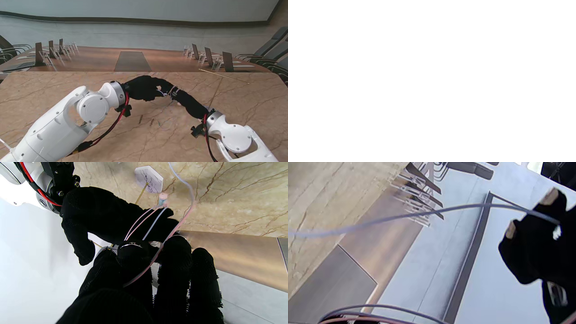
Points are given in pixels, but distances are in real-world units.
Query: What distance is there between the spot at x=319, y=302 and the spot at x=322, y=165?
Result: around 283 millimetres
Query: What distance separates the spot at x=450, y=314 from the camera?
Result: around 612 millimetres
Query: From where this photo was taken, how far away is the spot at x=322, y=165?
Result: around 338 millimetres
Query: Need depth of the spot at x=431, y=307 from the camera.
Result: around 604 millimetres
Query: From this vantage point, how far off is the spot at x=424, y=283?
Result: around 640 millimetres
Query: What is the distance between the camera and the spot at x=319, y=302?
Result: around 506 millimetres
